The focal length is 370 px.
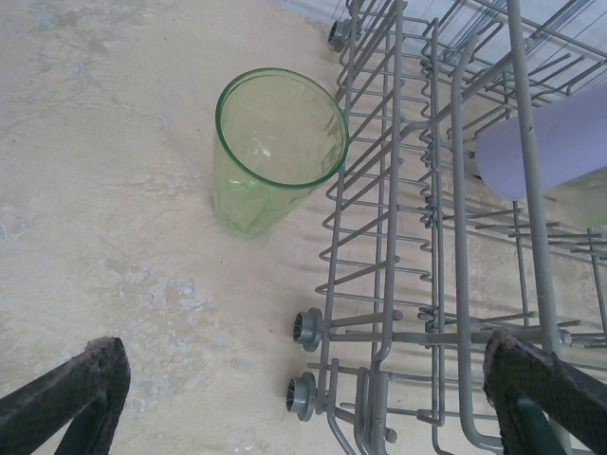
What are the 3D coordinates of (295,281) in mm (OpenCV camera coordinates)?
(-4, 51, 340)

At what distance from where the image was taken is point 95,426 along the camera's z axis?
84 millimetres

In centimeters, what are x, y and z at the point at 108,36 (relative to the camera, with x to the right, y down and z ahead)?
(-18.8, -18.5, 36.0)

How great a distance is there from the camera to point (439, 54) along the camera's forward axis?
0.49 metres

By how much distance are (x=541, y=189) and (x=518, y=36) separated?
69 millimetres

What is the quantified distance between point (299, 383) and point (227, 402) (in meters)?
0.06

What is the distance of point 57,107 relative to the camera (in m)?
0.32

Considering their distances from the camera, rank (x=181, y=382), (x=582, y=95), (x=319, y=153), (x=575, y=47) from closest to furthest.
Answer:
(x=319, y=153) → (x=181, y=382) → (x=582, y=95) → (x=575, y=47)

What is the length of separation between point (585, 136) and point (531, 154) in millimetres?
228

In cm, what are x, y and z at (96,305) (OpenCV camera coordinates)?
(-15.8, 6.3, 28.5)

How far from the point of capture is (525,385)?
0.253ft

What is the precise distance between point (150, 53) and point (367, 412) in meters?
0.37

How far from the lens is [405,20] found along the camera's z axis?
457 millimetres

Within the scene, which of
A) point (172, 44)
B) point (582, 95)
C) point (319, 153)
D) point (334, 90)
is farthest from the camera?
point (334, 90)

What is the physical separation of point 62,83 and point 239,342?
0.28 meters

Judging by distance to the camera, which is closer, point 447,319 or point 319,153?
point 319,153

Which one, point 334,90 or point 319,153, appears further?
point 334,90

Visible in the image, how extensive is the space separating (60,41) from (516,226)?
518 millimetres

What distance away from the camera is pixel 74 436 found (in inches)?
3.19

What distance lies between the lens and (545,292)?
0.12 metres

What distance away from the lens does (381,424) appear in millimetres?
166

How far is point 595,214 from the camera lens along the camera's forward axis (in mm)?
410

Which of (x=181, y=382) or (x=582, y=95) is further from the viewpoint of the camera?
(x=582, y=95)
